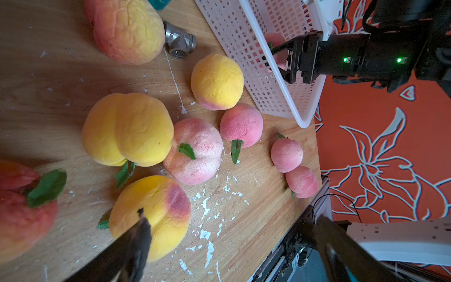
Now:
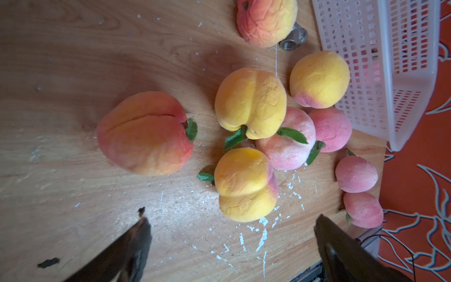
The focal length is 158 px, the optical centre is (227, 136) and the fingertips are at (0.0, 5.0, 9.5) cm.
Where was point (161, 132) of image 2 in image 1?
out of view
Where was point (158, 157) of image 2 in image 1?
out of view
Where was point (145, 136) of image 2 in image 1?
out of view
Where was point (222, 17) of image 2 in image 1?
[78, 39]
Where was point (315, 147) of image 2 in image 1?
[235, 146]
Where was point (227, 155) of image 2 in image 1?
[122, 194]
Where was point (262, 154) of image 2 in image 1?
[166, 178]
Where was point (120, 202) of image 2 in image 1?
out of view
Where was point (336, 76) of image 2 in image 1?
[225, 78]
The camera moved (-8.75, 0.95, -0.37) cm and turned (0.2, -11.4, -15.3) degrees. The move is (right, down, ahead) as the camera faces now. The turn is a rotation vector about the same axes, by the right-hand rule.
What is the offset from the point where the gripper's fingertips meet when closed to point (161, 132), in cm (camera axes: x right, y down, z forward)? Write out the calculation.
Match in image 1: out of view, so can't triangulate
Depth ≈ 11.8 cm
Right of the camera = (x - centre x) · depth / focal length = (161 - 227) · 11.8 / 158 = -4.9 cm
Down from the camera = (y - centre y) · depth / focal length = (132 - 136) · 11.8 / 158 = -0.3 cm
Offset = (right, down, depth) - fingertips = (-4.9, -0.3, 11.8) - (0.0, 5.0, 9.5) = (-4.9, -5.3, 2.3) cm
Would closing now pinch that exact spot? no
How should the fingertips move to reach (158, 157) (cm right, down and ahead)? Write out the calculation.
Match in image 1: out of view, so can't triangulate
Depth ≈ 11.9 cm
Right of the camera = (x - centre x) · depth / focal length = (158 - 227) · 11.9 / 158 = -5.2 cm
Down from the camera = (y - centre y) · depth / focal length = (157 - 136) · 11.9 / 158 = 1.6 cm
Offset = (right, down, depth) - fingertips = (-5.2, 1.6, 11.9) - (0.0, 5.0, 9.5) = (-5.2, -3.4, 2.4) cm
Would closing now pinch that exact spot? no
